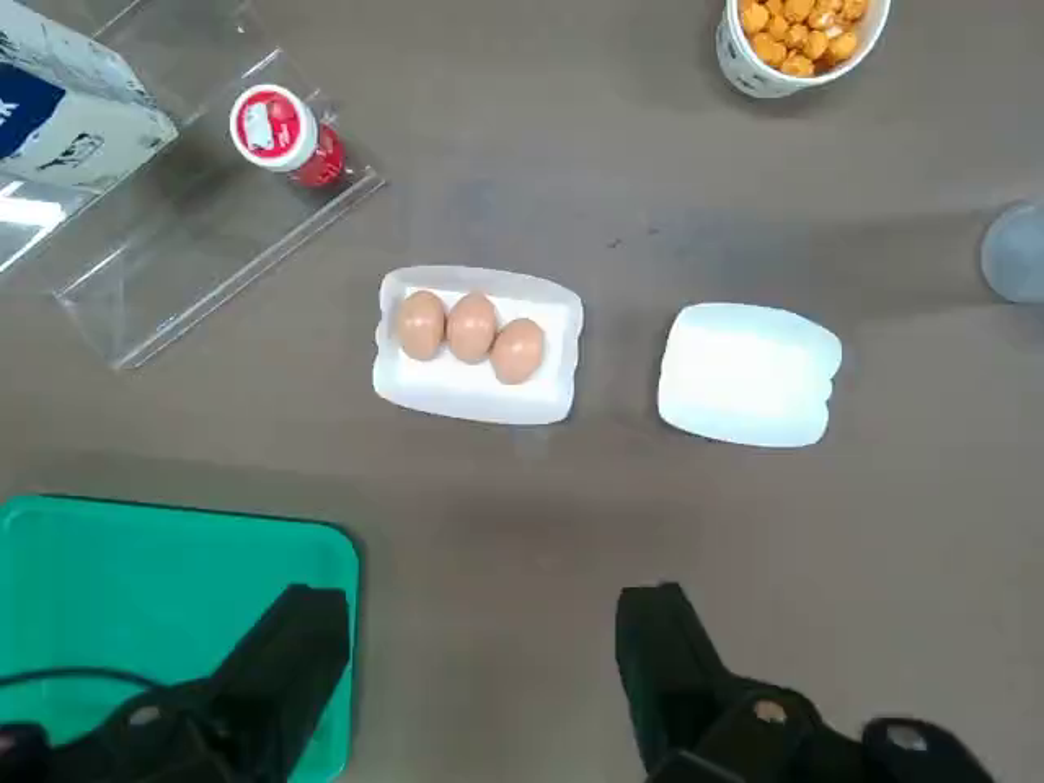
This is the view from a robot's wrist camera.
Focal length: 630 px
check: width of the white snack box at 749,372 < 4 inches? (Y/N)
N.
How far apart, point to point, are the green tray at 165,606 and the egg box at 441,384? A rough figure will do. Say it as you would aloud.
Fourteen inches.
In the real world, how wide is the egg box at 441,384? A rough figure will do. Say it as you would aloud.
Seven inches.
